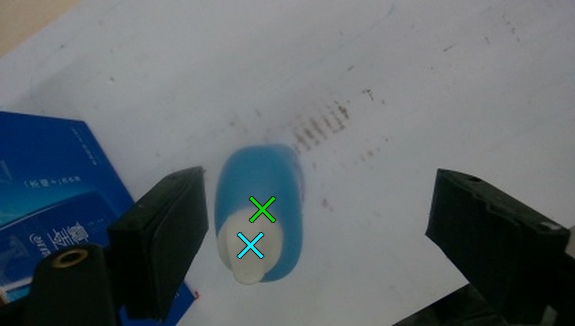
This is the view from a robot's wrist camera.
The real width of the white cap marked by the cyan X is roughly 3.2 centimeters.
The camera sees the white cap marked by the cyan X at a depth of 13.7 centimeters.
